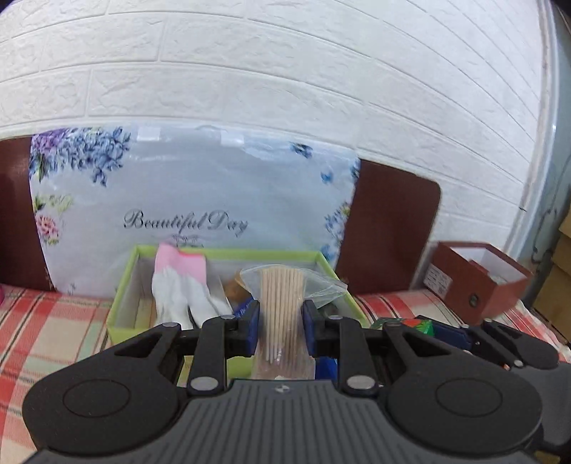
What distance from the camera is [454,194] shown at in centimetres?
47.0

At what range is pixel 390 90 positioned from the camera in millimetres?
339

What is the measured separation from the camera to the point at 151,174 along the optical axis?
290 millimetres

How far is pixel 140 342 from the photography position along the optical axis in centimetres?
7.8

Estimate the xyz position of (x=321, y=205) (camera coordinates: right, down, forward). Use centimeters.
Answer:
(5.6, -5.1, 37.3)

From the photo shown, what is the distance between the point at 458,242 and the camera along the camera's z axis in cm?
53.3

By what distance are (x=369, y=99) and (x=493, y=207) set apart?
19.43 inches

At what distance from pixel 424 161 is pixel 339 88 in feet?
0.69

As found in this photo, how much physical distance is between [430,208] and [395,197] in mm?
98

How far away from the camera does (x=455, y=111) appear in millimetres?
383

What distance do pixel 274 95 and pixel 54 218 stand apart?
345 mm

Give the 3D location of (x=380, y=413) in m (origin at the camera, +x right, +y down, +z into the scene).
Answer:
(0.023, 0.039, 0.048)

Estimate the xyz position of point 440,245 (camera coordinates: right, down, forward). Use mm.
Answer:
(336, 7, 488)

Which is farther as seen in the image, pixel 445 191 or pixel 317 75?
pixel 445 191

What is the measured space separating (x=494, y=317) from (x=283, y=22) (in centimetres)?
68.0

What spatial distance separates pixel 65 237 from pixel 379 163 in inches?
19.18

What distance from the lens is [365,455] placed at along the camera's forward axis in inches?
1.44

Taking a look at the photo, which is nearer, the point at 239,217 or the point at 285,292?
the point at 285,292

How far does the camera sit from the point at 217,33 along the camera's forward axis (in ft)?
0.82

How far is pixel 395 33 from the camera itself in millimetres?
294

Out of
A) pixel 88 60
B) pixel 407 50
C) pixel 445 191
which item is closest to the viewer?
pixel 88 60

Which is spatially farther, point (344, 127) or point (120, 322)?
point (344, 127)

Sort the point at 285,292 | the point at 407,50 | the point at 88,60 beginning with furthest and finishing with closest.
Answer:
the point at 407,50 → the point at 88,60 → the point at 285,292
